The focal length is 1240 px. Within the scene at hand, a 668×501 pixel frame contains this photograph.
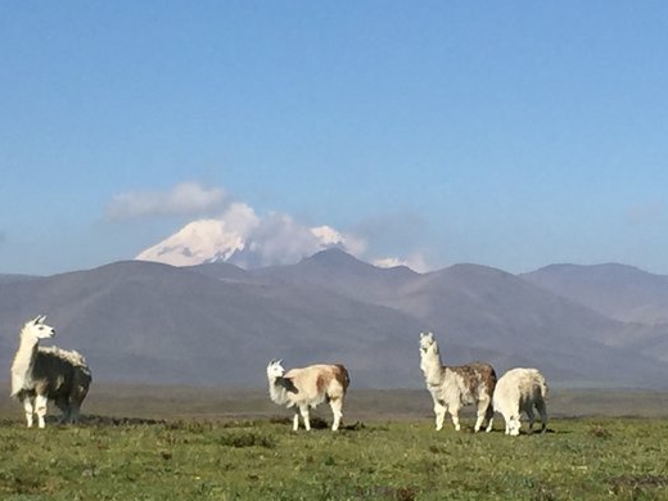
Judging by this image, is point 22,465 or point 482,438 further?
point 482,438

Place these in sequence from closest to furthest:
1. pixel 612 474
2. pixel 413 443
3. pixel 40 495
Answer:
pixel 40 495, pixel 612 474, pixel 413 443

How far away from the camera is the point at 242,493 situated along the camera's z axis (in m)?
21.0

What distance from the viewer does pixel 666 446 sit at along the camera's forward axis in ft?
106

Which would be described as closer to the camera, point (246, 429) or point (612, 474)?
point (612, 474)

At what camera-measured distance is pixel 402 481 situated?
2330 centimetres

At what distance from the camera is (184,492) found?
69.2 ft

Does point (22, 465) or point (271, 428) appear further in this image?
point (271, 428)

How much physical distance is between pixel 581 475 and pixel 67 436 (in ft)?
39.8

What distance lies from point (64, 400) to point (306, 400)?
7.01 meters

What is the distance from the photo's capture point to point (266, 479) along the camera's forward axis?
2285cm

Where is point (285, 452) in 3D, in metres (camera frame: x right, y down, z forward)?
(-1.07, 4.49, 27.27)

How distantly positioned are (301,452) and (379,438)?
5.36m

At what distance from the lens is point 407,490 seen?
20717mm

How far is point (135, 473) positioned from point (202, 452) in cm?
361

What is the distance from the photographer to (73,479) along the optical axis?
22050 mm

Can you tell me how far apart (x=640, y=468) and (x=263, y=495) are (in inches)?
365

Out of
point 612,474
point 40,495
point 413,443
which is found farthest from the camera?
point 413,443

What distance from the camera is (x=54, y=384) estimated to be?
34546 millimetres

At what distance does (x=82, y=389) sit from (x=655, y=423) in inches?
804

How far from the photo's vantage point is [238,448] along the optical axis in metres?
27.8

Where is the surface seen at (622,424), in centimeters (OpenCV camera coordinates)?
(986, 595, 4222)

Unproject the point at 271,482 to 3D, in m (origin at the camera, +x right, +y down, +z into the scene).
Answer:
(-1.14, 4.23, 22.41)
